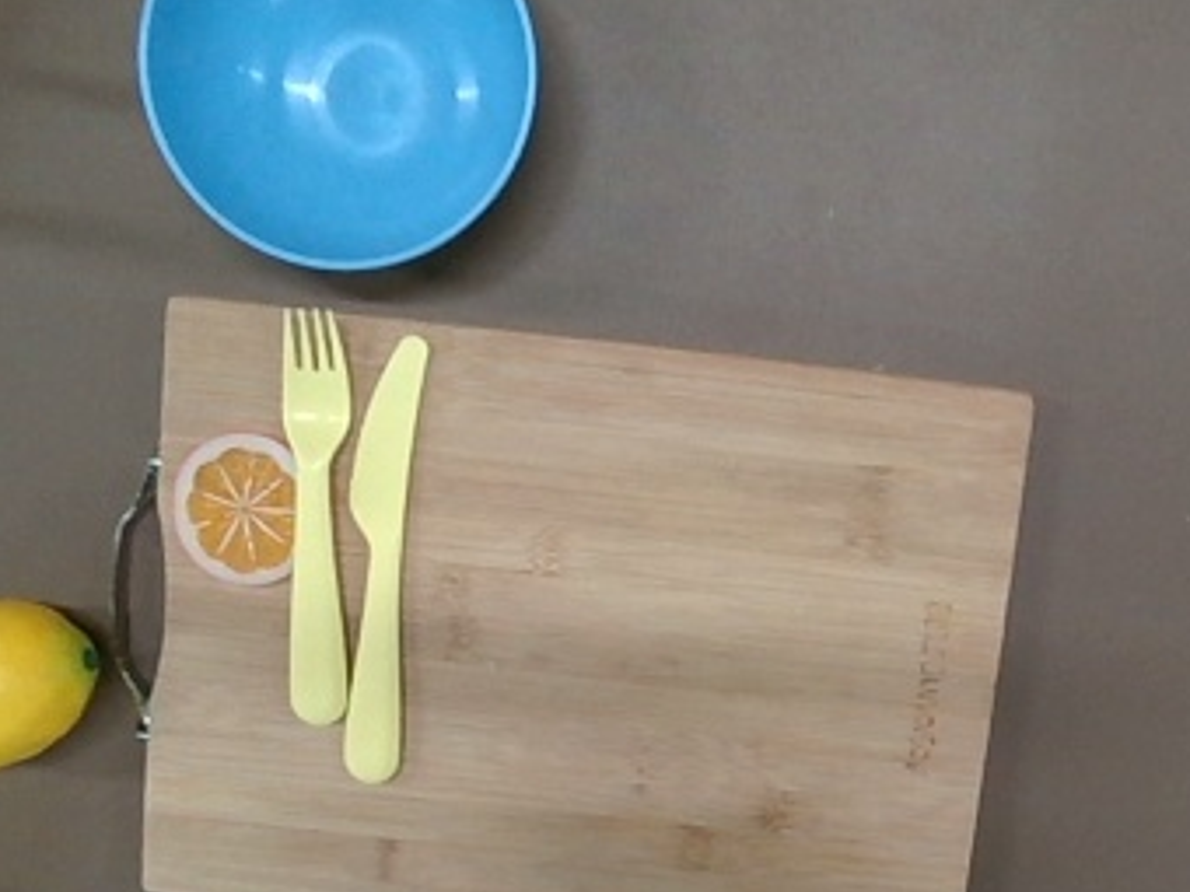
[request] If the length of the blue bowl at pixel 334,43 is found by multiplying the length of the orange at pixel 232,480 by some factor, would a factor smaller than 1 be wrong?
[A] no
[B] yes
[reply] [B] yes
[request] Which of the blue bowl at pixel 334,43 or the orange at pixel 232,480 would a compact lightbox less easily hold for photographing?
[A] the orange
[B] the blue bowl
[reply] [B] the blue bowl
